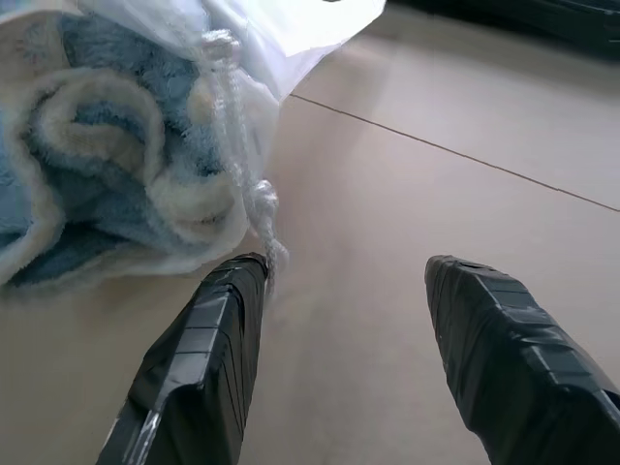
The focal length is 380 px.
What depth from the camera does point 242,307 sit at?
7.4 cm

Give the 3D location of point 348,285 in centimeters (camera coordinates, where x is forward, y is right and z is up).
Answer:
(14.5, 1.6, -2.0)

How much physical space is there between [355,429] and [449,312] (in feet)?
0.171

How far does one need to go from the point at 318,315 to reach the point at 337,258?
0.027m

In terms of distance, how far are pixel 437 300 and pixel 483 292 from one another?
0.025 meters

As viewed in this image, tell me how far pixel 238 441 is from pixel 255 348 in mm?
19

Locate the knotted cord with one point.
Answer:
(254, 207)

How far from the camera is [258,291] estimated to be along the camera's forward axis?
0.288 feet

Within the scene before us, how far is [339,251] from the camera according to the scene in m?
0.155

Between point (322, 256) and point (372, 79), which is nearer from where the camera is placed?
point (322, 256)

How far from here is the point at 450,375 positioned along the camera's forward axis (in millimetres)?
83

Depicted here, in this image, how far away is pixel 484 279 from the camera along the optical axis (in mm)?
72

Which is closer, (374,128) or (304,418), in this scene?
(304,418)

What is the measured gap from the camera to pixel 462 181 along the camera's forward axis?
18.7 centimetres

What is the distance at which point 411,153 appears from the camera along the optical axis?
198mm

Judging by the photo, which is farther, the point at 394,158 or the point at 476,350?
the point at 394,158

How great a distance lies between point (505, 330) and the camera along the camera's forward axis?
6.3cm

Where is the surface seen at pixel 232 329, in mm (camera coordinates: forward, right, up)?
(67, -13, -17)
